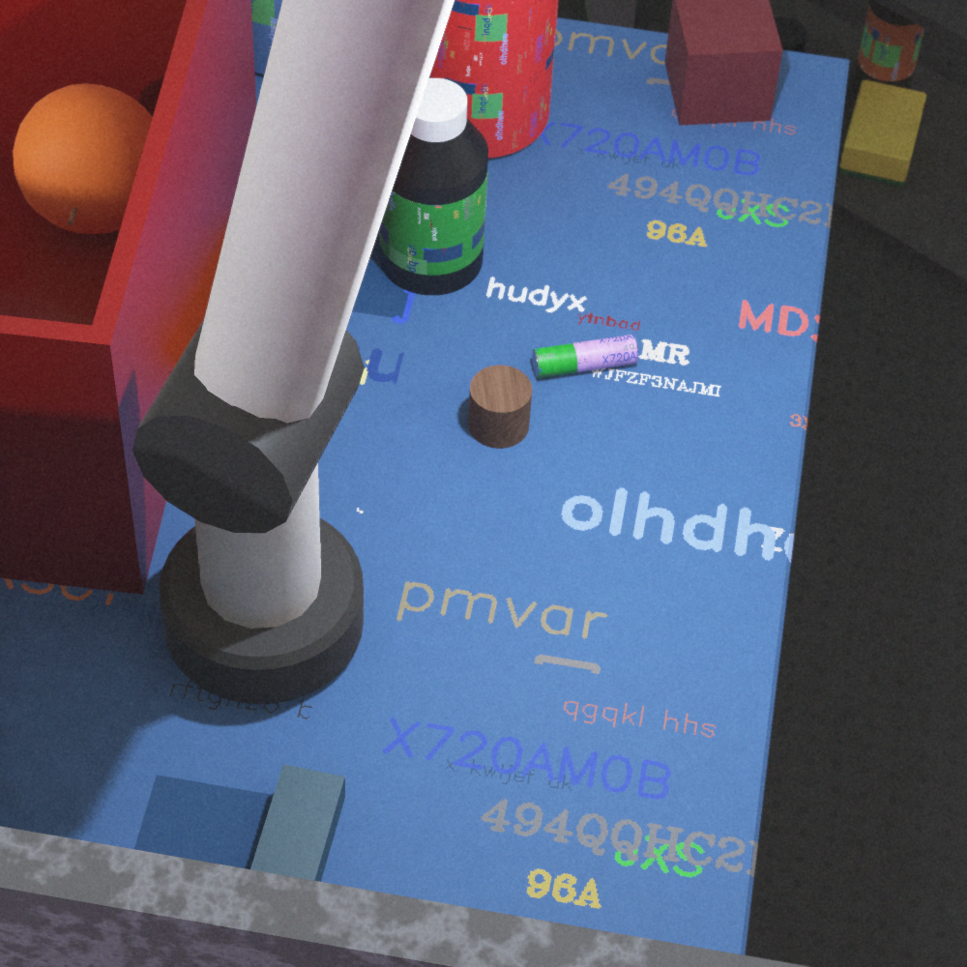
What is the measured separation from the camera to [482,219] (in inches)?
46.29

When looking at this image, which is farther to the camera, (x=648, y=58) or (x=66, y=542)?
(x=648, y=58)

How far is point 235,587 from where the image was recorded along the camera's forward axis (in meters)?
1.005

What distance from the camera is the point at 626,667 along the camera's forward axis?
3.484 ft

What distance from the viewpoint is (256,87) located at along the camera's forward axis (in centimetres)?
128.3

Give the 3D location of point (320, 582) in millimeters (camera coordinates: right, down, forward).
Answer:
(-71, 43, 1041)

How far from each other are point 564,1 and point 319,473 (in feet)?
5.183

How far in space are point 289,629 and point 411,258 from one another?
0.234m

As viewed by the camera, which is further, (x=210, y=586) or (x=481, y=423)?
(x=481, y=423)

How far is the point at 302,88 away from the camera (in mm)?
767

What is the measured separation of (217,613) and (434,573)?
111 mm

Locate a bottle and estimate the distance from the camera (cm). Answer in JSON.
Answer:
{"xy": [437, 198], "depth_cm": 114.1}

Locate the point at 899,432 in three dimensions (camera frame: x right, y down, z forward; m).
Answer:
(0.394, -0.048, 2.263)

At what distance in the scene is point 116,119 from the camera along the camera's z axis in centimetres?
115.9

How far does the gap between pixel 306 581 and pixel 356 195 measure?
10.05 inches

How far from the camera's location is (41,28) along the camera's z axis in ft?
3.961

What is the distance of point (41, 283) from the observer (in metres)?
1.186

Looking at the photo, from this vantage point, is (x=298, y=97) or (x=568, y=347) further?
(x=568, y=347)
